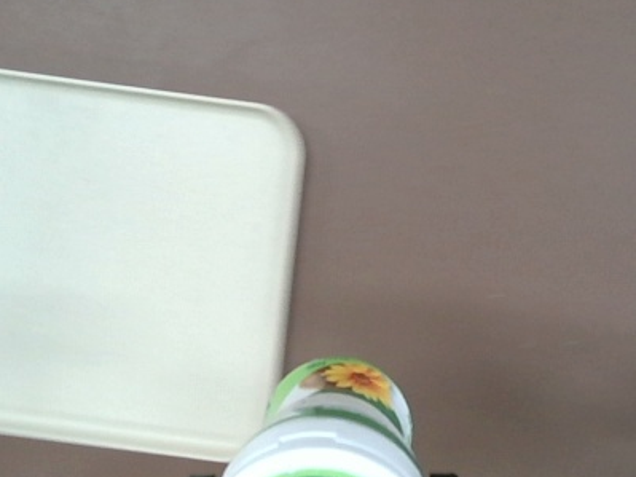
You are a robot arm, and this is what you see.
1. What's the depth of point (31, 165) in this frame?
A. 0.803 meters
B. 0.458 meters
B
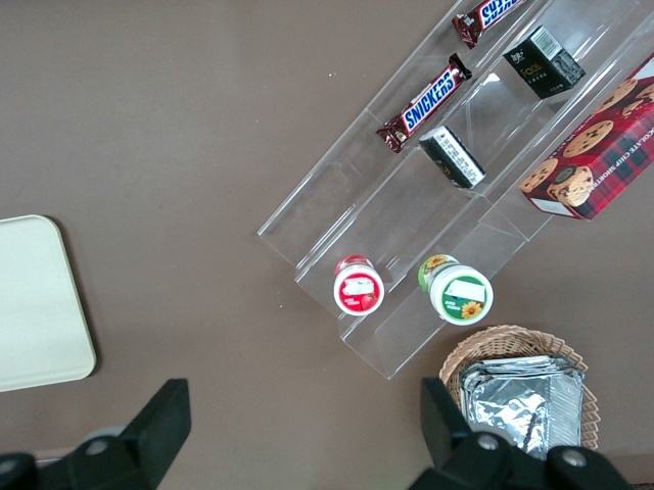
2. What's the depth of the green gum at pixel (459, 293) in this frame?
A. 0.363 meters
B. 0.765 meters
A
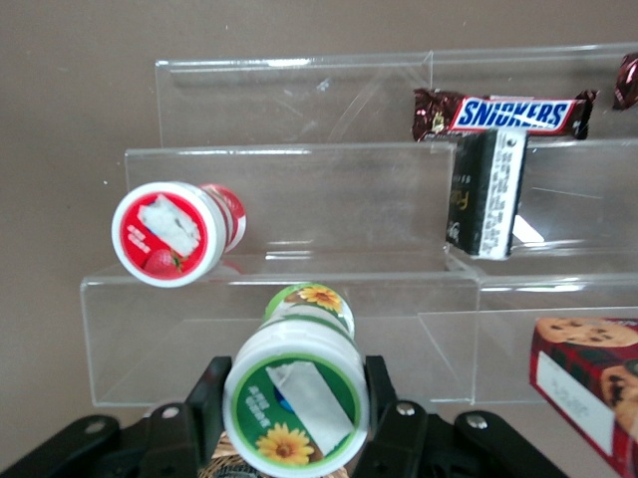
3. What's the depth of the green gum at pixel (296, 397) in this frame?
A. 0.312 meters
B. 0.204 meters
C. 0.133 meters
C
